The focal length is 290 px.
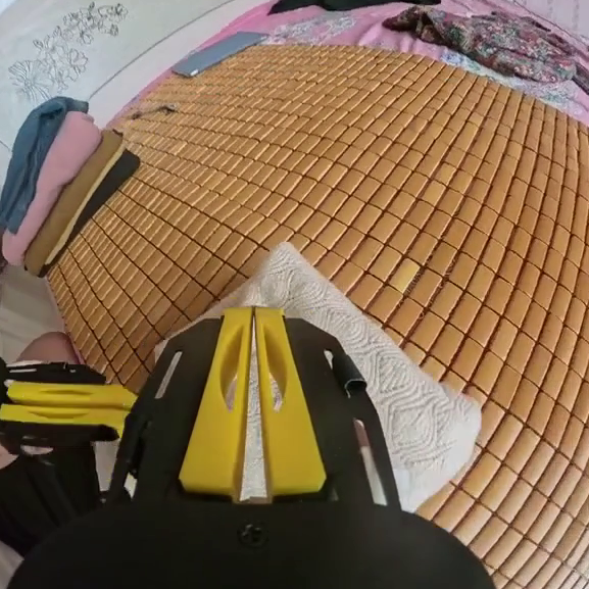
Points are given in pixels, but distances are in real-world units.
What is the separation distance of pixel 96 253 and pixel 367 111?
1.764ft

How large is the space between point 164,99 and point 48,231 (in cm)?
50.0

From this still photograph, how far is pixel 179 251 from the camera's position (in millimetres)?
382

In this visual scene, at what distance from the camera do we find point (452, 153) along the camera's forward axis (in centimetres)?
35.3

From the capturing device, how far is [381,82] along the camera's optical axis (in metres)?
0.459

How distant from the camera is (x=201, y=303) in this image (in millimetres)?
338

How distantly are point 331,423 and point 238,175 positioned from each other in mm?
425

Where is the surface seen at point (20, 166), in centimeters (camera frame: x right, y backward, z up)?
(-50.4, -35.0, 25.4)

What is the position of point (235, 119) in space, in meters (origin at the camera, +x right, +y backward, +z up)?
(-0.106, -0.500, 0.345)

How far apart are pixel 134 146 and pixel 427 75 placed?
0.669m

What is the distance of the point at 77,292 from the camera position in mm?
414

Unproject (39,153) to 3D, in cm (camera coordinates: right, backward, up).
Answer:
(-46.7, -36.3, 27.8)

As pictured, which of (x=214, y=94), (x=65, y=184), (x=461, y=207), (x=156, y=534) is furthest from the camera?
(x=214, y=94)

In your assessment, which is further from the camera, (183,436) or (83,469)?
(83,469)

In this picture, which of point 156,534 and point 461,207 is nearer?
point 156,534

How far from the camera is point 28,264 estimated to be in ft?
1.434

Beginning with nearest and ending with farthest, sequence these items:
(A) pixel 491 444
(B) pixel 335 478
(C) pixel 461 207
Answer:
(B) pixel 335 478, (A) pixel 491 444, (C) pixel 461 207

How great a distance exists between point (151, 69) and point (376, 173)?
2.971ft

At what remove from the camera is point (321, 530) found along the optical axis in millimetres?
43

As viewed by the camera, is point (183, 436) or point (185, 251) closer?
point (183, 436)

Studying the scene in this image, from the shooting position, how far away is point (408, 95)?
426 millimetres

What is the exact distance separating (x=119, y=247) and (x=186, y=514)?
48.7 cm

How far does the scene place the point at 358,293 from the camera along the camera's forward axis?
0.299 m
